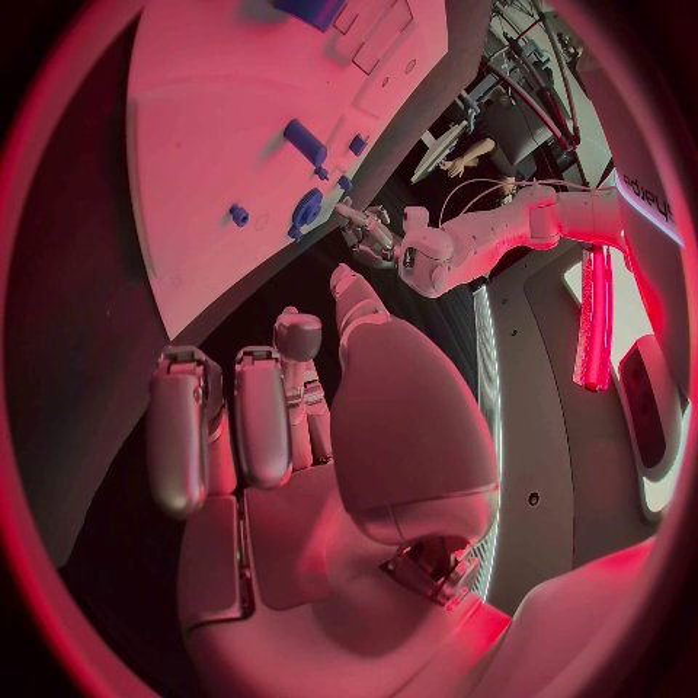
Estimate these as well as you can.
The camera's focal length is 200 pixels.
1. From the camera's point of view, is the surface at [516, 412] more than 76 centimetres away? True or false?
True.
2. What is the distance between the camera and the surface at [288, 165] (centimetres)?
Around 15.7 centimetres.
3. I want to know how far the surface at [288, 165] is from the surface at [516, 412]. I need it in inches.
Around 69.9 inches.
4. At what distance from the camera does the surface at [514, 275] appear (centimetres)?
Around 194.8 centimetres.
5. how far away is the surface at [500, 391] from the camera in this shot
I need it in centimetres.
Around 133.9 centimetres.
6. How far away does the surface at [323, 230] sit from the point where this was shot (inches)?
Around 18.7 inches.
